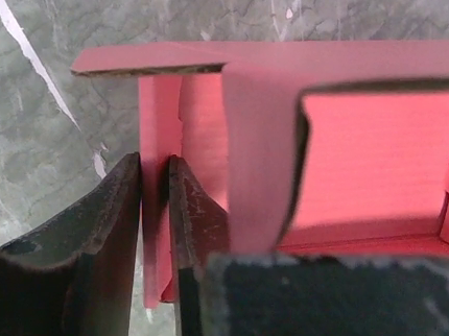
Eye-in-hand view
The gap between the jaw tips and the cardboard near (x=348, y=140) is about 7.2 centimeters.
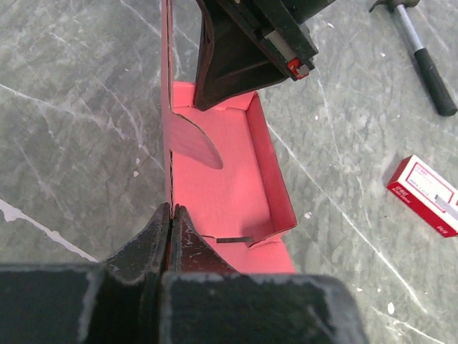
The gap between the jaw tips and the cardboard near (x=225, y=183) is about 10.6 centimeters.
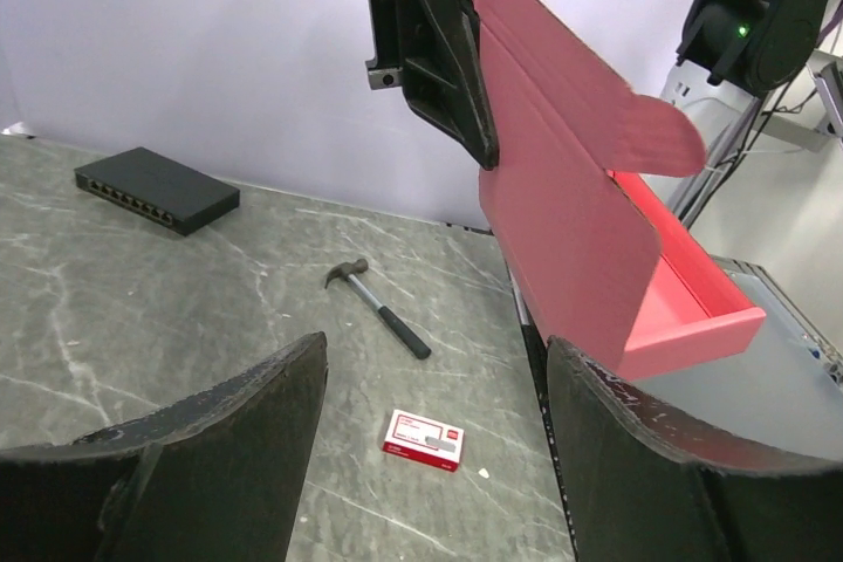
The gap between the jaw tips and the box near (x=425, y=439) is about 33.0 centimeters.
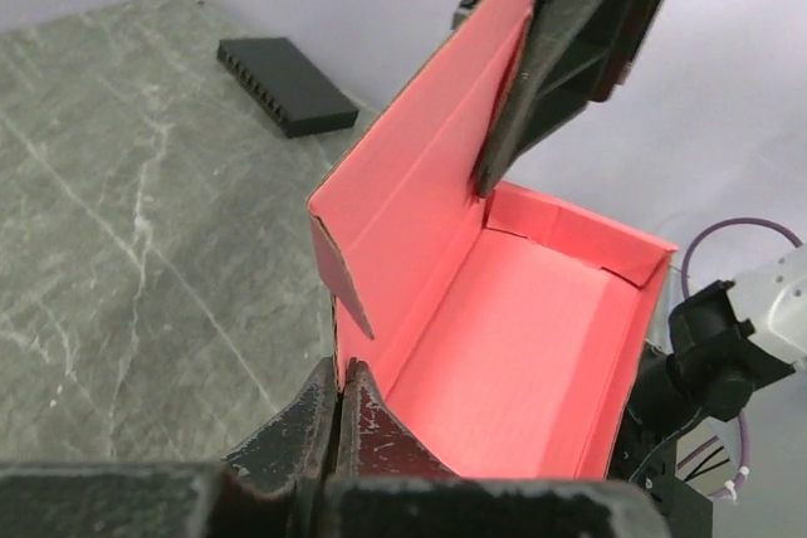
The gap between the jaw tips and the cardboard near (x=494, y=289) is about 10.2 centimeters.
